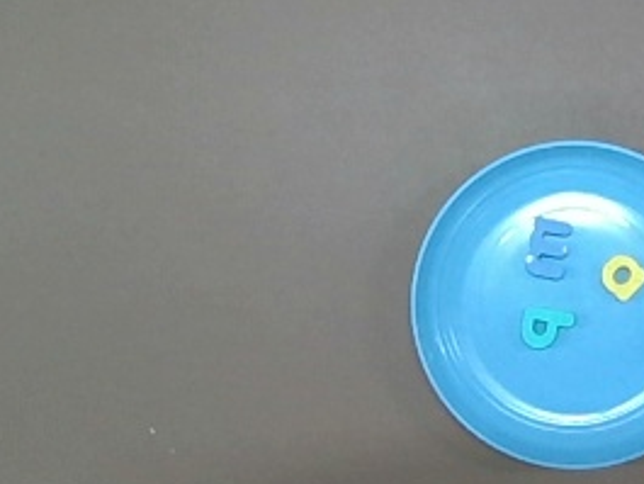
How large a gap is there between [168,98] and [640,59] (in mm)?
302

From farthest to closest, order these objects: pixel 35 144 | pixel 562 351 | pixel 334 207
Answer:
1. pixel 35 144
2. pixel 334 207
3. pixel 562 351

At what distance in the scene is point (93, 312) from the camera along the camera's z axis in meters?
0.641

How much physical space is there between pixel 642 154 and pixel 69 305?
14.95 inches

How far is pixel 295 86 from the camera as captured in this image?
2.008ft

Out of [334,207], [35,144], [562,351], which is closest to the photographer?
[562,351]

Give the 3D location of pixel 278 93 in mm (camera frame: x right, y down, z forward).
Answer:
(-26, -95, 614)

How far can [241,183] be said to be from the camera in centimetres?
62.0

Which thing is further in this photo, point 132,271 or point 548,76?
point 132,271

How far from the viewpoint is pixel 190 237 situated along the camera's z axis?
0.627 metres

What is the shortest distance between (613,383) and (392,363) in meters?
0.139

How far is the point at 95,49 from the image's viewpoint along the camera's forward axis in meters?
0.639

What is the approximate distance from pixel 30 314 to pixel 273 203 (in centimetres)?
17.4

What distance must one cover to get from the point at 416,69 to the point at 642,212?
0.553 ft

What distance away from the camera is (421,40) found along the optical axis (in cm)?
59.5

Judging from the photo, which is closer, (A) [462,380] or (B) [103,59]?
(A) [462,380]

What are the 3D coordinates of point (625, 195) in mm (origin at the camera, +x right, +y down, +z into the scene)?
(186, -28, 558)

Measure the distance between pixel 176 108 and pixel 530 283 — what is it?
0.253 m

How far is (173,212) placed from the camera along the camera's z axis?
24.77 inches

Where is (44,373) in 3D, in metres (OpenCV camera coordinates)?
(-0.174, 0.084, 0.648)

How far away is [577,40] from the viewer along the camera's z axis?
0.574 m

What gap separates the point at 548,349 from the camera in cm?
57.1

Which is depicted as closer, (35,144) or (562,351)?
(562,351)
